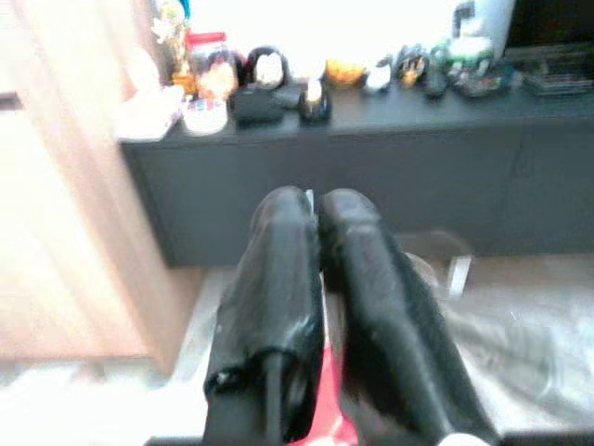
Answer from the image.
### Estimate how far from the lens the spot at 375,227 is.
Approx. 7.0 cm.

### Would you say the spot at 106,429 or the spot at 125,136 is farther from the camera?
The spot at 106,429.

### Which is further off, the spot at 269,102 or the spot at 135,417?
The spot at 135,417.

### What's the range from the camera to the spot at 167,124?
Approx. 76.0 cm.

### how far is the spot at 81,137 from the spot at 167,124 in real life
Approx. 17.5 cm.

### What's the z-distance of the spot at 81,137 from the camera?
Approx. 62.9 cm.

